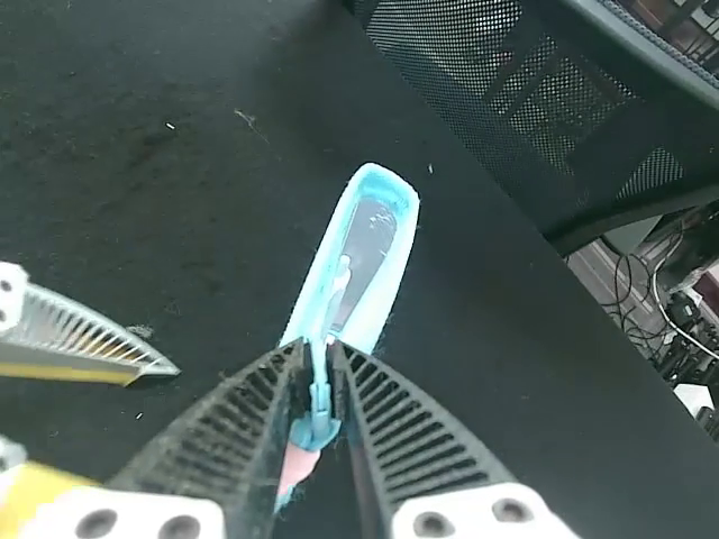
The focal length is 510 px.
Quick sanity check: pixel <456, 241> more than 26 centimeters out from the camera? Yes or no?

Yes.

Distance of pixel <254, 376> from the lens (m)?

0.114 meters.

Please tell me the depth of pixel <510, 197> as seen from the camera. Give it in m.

0.565 meters.

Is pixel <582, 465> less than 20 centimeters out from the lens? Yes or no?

No.

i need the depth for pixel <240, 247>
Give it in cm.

39.5 centimeters.

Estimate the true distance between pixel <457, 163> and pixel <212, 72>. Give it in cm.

24.8 centimeters.

